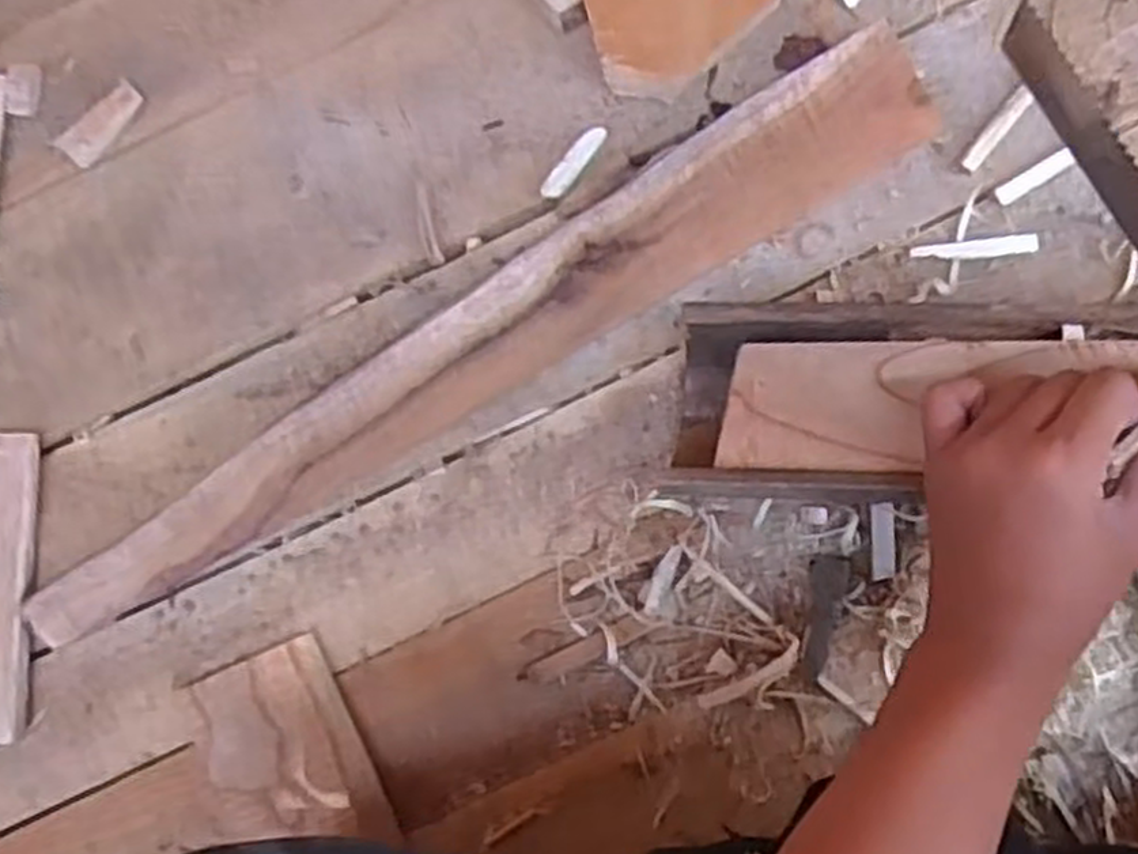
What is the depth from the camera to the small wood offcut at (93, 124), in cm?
54.2
